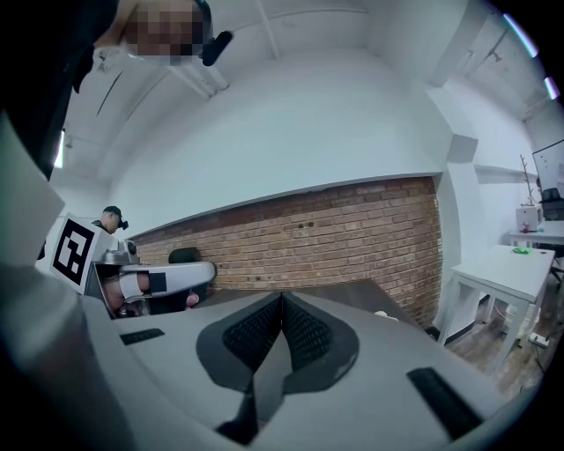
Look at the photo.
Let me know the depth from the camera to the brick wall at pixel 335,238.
Looks like 84.4cm.
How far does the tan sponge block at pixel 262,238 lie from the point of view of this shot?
This image doesn't seem to have a tan sponge block in it.
